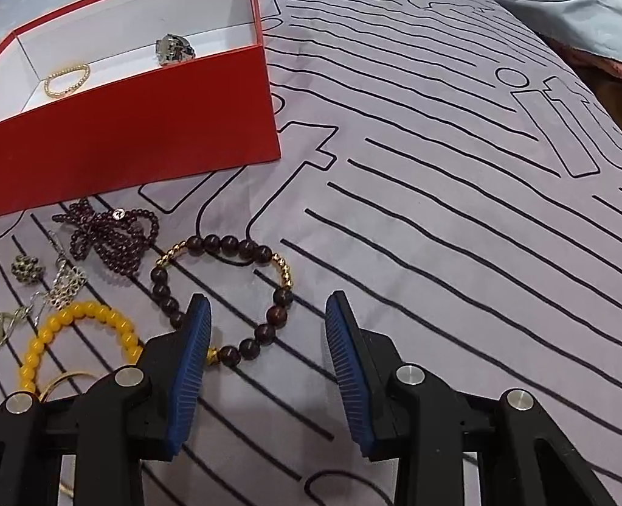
Hey, which is nearer the camera, the surface at (442,192) or the surface at (93,67)? Answer in a sentence.
That's the surface at (442,192).
Camera-to-surface at (131,212) range? Tell me briefly.
Depth: 17.6 centimeters.
Can you tell how far the surface at (300,374) is from the camera? Tell me briefly.
Roughly 13.7 centimeters.
